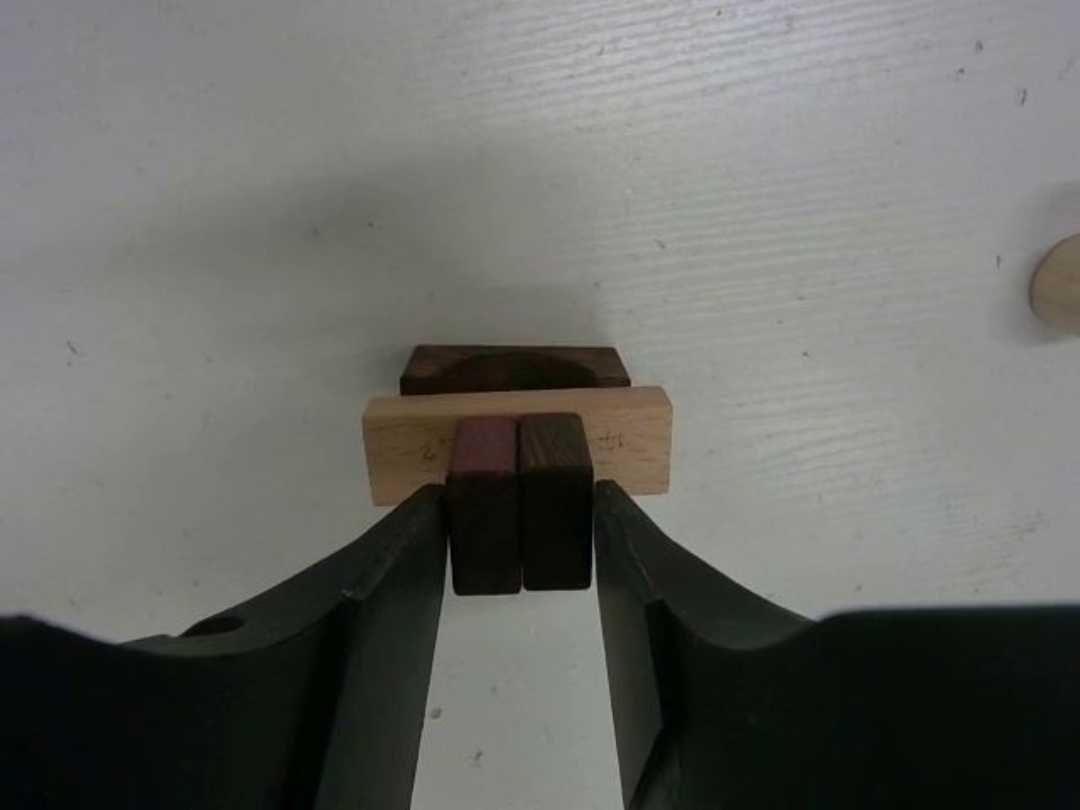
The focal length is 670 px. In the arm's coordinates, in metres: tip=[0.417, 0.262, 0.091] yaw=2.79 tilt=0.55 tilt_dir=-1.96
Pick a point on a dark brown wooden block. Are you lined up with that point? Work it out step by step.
Dark brown wooden block: at (552, 448)
Where the gripper would land: (520, 496)
Gap right in the picture ≈ 0.007 m
Gap up in the picture ≈ 0.013 m
Picture right, in the arm's axes = (cos(yaw), sin(yaw)) = (cos(2.79), sin(2.79)) = (-0.939, 0.344)
Picture up, in the arm's axes = (-sin(yaw), cos(yaw)) = (-0.344, -0.939)
Move = gap right × picture right + gap up × picture up = 0.007 × (-0.939, 0.344) + 0.013 × (-0.344, -0.939) = (-0.011, -0.010) m
New position = tip + move = (0.417, 0.262) + (-0.011, -0.010) = (0.406, 0.252) m
Length of the move = √((-0.011)² + (-0.010)²) = 0.015 m
Lined up (within 0.02 m)? 0.015 < 0.02, so yes
